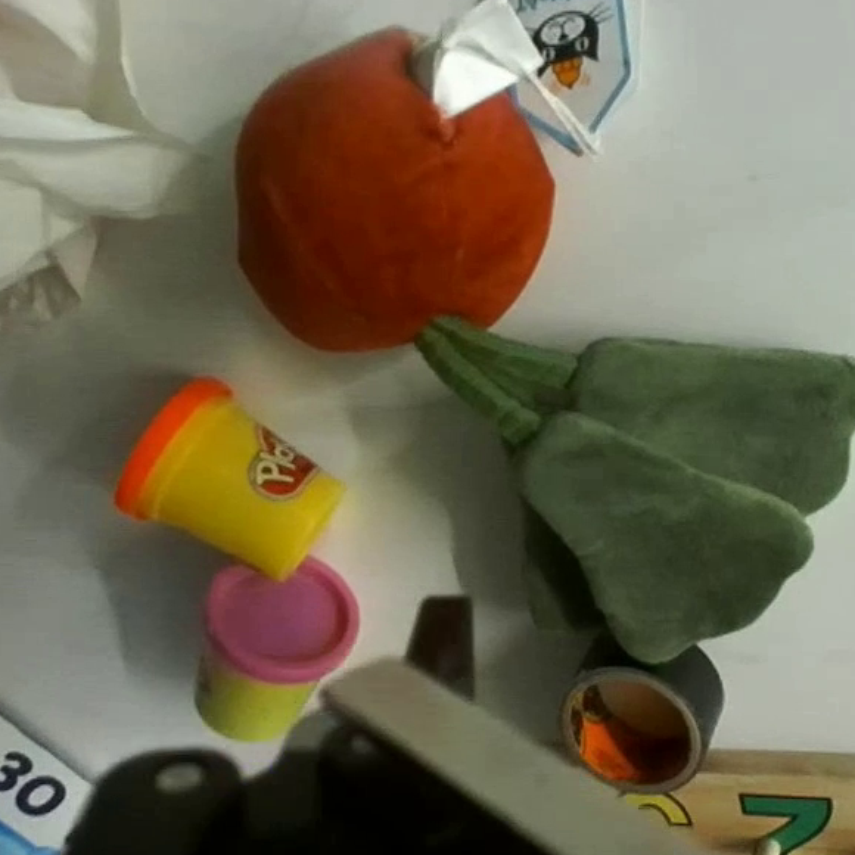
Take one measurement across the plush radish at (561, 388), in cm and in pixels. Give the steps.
Actual span ≈ 17.4 cm
Endpoints: (237, 145), (800, 567)
Apparent span = sqrt((800 - 237)^2 + (567 - 145)^2) = 704 px
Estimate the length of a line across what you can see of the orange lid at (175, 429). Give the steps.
Actual span ≈ 4.8 cm
Endpoints: (119, 508), (213, 378)
Apparent span = sqrt((213 - 119)^2 + (508 - 378)^2) = 160 px
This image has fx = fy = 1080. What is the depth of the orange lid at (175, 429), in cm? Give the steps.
Depth = focal length * actual span / apparent span = 1080 * 4.8 / 160 = 32.4 cm
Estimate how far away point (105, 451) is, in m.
0.390
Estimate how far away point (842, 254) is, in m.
0.276
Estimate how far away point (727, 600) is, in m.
0.296
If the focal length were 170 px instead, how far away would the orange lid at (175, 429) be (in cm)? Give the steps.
Depth = focal length * actual span / apparent span = 170 * 4.8 / 160 = 5.1 cm
